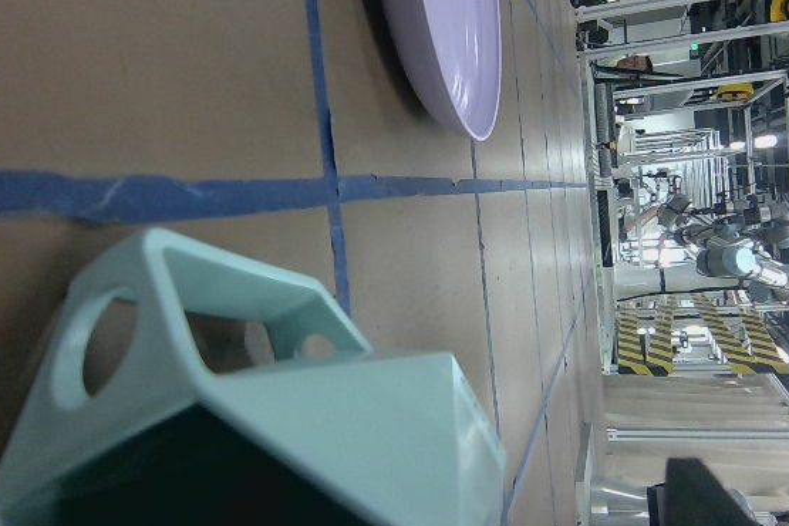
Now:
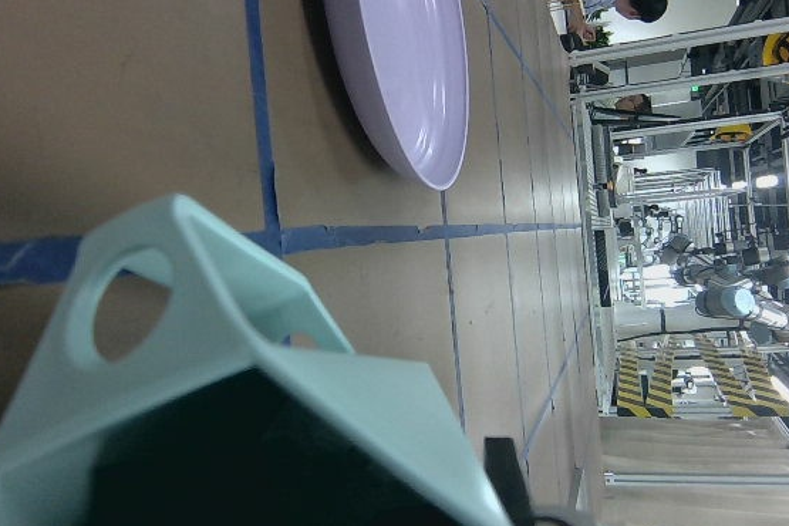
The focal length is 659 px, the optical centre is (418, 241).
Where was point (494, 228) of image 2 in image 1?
[515, 184]
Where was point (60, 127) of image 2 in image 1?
[141, 59]
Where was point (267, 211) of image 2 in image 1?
[325, 157]
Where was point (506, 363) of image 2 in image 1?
[527, 319]
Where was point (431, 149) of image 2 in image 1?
[466, 99]
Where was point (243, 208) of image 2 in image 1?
[305, 152]
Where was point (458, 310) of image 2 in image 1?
[487, 266]
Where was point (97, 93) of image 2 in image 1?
[173, 25]
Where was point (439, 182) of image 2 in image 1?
[478, 133]
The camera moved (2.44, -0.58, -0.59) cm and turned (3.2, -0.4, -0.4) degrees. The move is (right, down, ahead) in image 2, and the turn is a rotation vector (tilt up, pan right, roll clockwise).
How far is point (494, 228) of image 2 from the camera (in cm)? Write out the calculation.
Same point in image 1: (515, 184)
Lens distortion: small
Without the rotation = (515, 184) rotated by (-3.2, 0.4, 0.4) degrees = (520, 222)
Disparity in x = 520 - 494 = 26 px
Pixels from centre = 520 - 418 = 102 px
Depth = (focal length * move right - pixels from centre * move ahead) / disparity = (659 * 2.44 - 102 * (-0.59)) / 26 = (1607.96 - (-60.18)) / 26 = 1668.14 / 26 = 64.2 cm
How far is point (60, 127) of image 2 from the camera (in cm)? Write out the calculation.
Same point in image 1: (141, 59)
Lens distortion: small
Without the rotation = (141, 59) rotated by (-3.2, 0.4, 0.4) degrees = (151, 97)
Disparity in x = 151 - 60 = 91 px
Pixels from centre = 151 - 418 = -267 px
Depth = (focal length * move right - pixels from centre * move ahead) / disparity = (659 * 2.44 - (-267) * (-0.59)) / 91 = (1607.96 - 157.53) / 91 = 1450.43 / 91 = 15.9 cm
